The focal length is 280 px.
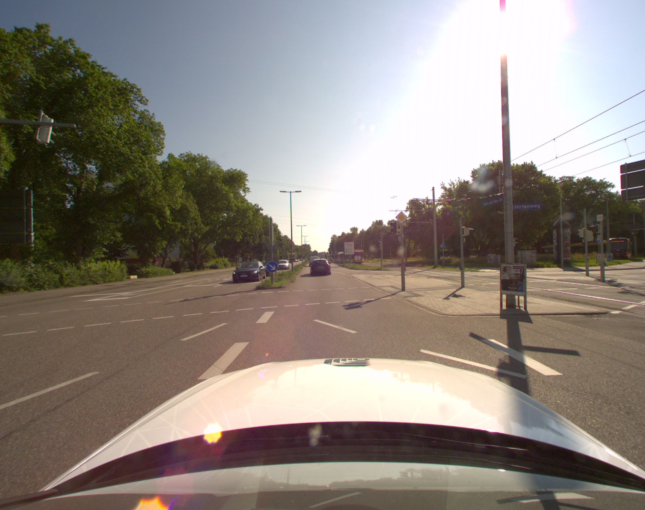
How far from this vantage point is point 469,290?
11.7m

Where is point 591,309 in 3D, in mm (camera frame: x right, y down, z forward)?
(7435, 1482, 7140)

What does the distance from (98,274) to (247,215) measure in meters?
28.0

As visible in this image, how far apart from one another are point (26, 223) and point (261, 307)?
51.8 ft

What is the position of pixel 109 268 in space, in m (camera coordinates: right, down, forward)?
(-17.73, 1.07, 24.84)

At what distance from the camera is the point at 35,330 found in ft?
23.6

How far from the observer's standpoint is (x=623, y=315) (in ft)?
21.6

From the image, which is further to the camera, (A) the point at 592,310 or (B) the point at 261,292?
(B) the point at 261,292

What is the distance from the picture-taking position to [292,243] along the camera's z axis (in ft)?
99.2

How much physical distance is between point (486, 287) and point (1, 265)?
26.1 metres

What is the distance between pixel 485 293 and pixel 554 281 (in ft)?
25.5

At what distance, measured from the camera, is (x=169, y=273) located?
34.5 metres

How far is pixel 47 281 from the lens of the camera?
19014 mm

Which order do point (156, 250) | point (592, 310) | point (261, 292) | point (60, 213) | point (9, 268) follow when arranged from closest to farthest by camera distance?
1. point (592, 310)
2. point (261, 292)
3. point (9, 268)
4. point (60, 213)
5. point (156, 250)

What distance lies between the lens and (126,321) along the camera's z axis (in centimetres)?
758

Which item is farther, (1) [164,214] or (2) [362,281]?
(1) [164,214]

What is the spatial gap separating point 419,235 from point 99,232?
51.6 metres

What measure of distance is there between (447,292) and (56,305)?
1605 centimetres

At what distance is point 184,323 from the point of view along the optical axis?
6993 mm

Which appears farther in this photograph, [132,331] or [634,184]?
[634,184]

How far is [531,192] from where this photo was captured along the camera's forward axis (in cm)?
4326

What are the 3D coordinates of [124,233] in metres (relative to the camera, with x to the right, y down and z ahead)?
(-20.34, -2.23, 30.58)

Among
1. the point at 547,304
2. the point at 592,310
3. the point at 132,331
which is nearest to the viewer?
the point at 132,331
